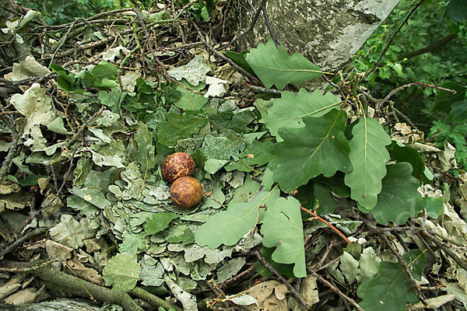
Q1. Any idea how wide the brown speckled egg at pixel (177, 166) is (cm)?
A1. 3.6 cm

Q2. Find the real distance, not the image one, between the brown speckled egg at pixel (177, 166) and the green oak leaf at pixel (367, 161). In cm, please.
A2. The distance is about 25.4 cm.

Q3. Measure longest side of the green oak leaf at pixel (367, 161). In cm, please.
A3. Roughly 10.8 cm at its longest.

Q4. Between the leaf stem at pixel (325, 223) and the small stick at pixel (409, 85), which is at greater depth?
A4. Looks like the small stick.

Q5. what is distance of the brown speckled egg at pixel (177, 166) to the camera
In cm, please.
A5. I'd estimate 55.3 cm.

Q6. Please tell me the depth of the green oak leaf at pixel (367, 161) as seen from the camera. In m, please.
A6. About 0.473 m from the camera.

